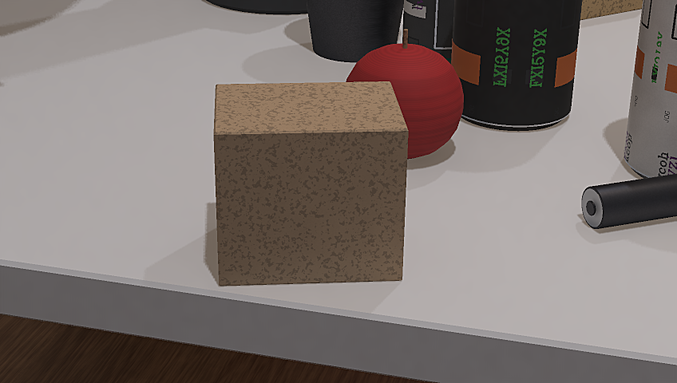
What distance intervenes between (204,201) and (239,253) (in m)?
0.092

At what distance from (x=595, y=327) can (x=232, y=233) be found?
0.519 ft

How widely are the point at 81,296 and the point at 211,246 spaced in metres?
0.064

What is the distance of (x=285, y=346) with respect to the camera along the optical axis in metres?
0.508

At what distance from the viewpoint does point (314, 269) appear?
1.675 ft

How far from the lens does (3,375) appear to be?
186.1cm

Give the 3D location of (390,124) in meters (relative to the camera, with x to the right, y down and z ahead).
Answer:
(0.022, -0.028, 0.490)

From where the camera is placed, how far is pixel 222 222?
49.7 cm

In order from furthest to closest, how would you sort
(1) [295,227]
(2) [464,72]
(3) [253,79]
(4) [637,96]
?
1. (3) [253,79]
2. (2) [464,72]
3. (4) [637,96]
4. (1) [295,227]

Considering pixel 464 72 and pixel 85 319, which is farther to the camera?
pixel 464 72

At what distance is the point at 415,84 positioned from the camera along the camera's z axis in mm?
606

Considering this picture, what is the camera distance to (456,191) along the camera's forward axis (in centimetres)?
60.4

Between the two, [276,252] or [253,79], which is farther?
[253,79]

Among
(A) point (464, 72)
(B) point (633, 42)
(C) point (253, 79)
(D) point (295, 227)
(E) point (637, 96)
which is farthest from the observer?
(B) point (633, 42)

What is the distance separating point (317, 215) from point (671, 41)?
0.211 meters

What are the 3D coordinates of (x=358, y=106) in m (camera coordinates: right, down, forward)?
(0.009, -0.037, 0.510)

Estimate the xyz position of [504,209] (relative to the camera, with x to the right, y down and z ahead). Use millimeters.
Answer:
(84, 9, 586)

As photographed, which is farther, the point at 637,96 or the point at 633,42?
the point at 633,42

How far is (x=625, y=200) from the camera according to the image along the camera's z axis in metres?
0.558

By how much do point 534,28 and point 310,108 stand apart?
19.7cm

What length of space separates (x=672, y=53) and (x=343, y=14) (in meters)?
0.258

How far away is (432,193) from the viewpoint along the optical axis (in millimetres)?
602

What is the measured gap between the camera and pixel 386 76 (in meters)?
0.609
